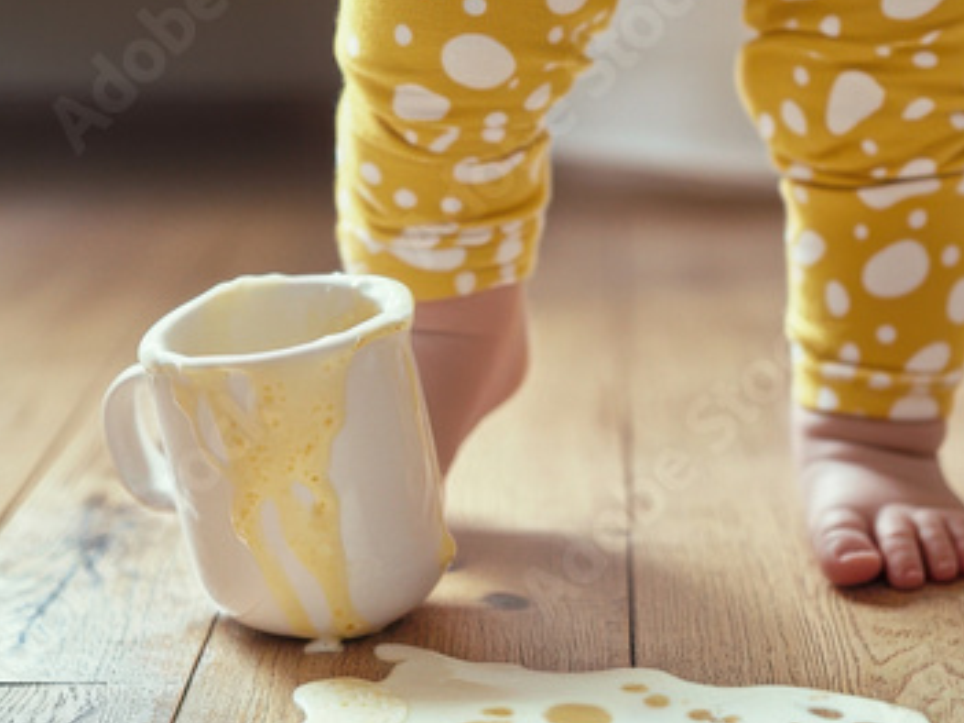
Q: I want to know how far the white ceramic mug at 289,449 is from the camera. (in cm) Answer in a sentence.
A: Relative to the camera, the white ceramic mug at 289,449 sits at a depth of 75.9 cm.
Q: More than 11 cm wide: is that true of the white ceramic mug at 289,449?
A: nope
